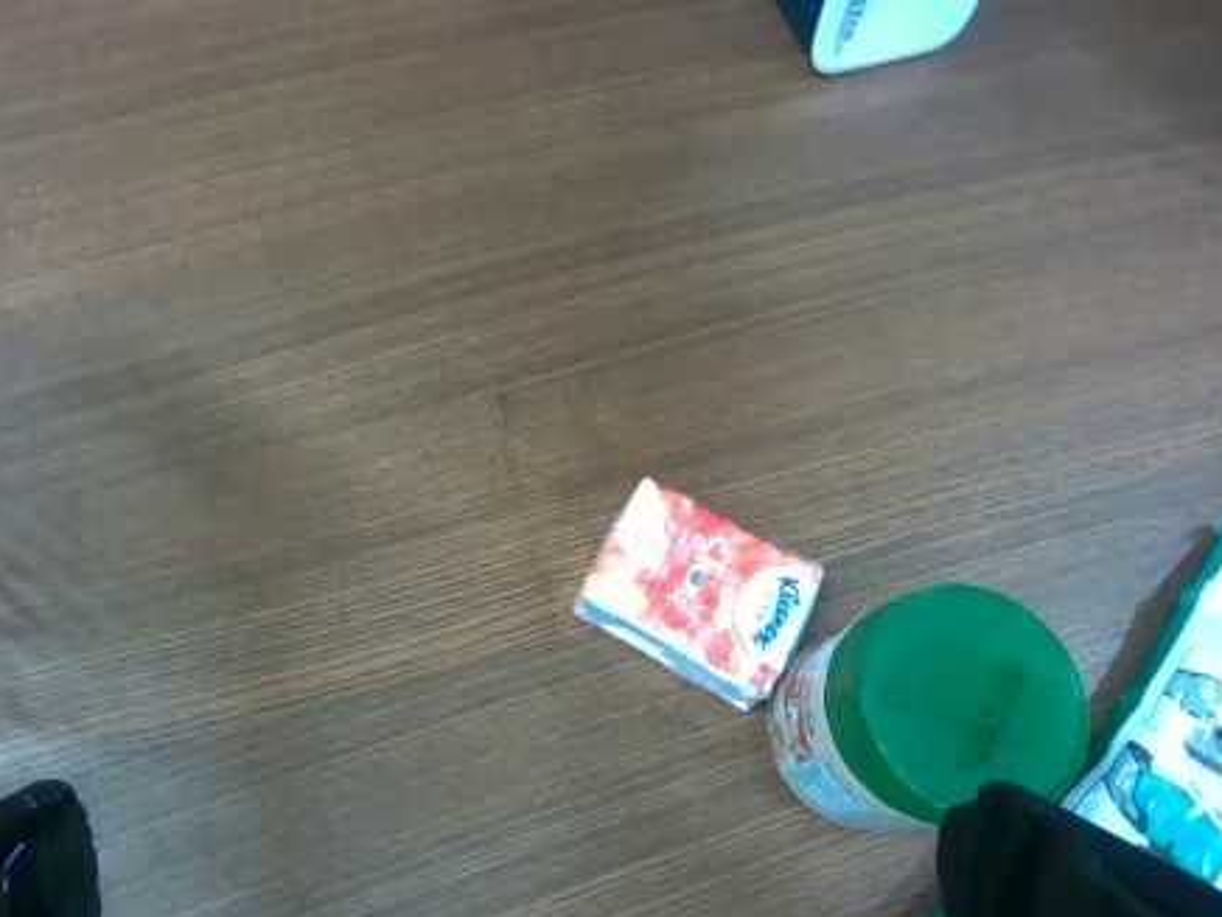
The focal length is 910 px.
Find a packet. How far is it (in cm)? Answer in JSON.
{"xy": [693, 590], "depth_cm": 31.6}
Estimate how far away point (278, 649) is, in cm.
32.5
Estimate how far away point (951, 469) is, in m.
0.368
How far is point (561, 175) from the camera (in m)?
0.408
